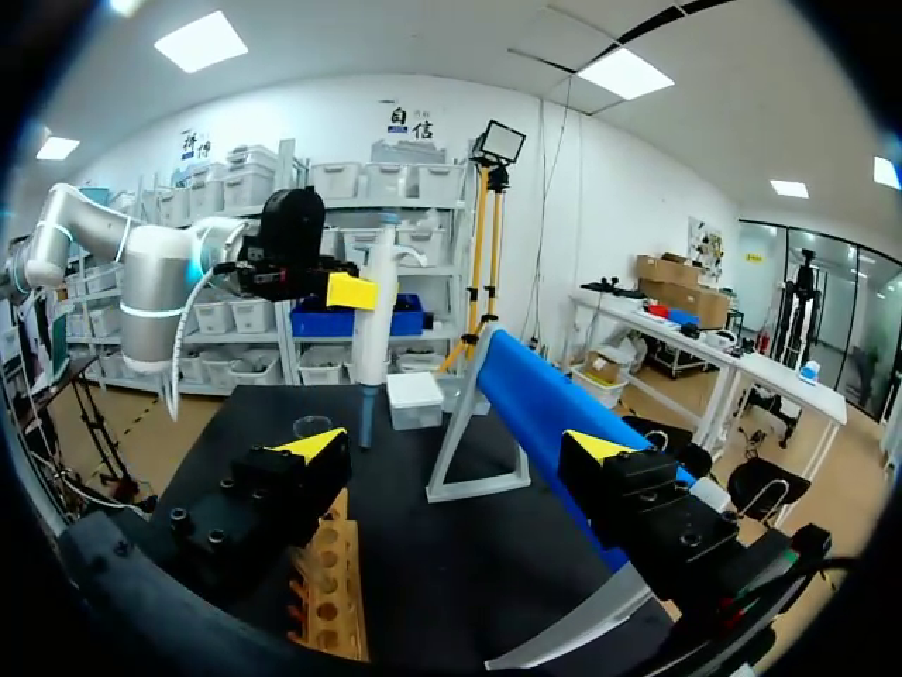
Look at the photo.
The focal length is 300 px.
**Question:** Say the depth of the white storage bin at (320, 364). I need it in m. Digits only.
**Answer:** 1.885

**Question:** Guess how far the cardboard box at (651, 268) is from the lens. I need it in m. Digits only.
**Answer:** 2.568

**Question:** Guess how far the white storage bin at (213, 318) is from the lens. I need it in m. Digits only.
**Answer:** 1.534

